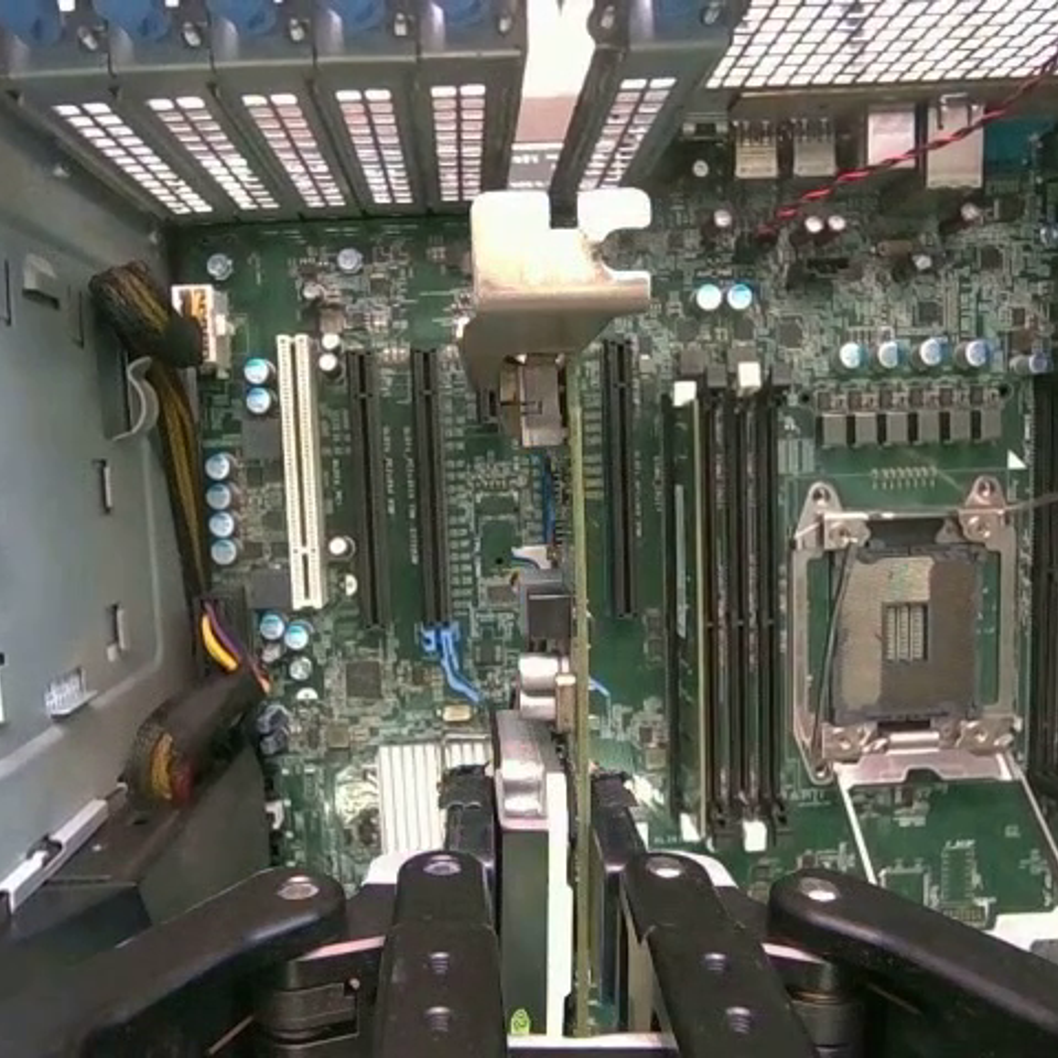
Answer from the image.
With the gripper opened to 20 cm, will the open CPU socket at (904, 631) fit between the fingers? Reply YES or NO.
YES
